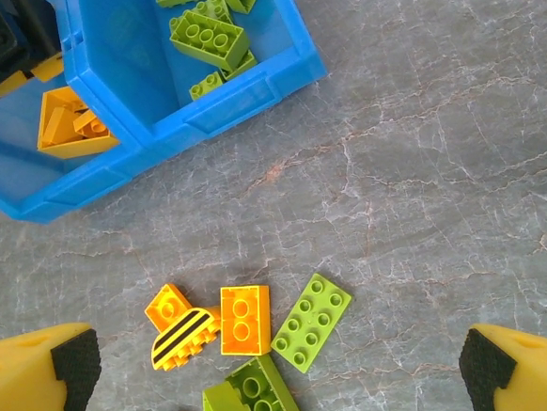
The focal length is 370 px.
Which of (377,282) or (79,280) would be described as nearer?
(377,282)

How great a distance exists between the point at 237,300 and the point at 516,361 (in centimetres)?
22.0

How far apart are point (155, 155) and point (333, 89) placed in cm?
15.8

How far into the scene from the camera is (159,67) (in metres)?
0.349

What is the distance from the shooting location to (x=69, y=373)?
0.271 ft

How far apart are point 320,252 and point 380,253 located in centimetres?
4.4

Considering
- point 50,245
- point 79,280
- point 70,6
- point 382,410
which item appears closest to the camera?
point 382,410

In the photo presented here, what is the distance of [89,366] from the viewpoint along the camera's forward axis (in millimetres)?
91

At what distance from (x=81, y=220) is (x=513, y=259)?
0.381 metres

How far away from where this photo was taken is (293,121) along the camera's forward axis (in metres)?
0.309

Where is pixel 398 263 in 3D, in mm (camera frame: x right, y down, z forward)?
(88, 41, 255)

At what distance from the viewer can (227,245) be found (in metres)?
0.309

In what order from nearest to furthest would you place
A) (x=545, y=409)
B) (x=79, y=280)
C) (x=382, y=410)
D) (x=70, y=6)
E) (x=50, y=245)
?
1. (x=545, y=409)
2. (x=382, y=410)
3. (x=70, y=6)
4. (x=79, y=280)
5. (x=50, y=245)

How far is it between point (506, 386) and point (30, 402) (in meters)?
0.096

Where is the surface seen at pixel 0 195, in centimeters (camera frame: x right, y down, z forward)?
(-23.7, -0.9, 31.9)

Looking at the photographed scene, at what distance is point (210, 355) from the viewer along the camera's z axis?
295 millimetres

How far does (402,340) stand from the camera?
24.5 cm

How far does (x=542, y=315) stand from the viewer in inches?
8.60

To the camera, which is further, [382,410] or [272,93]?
[272,93]

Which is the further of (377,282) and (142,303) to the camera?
(142,303)

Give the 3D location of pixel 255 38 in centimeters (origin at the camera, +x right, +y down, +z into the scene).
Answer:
(-1.7, -15.6, 33.9)

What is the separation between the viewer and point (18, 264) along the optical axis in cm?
40.1

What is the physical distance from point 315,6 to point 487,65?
15.5 cm
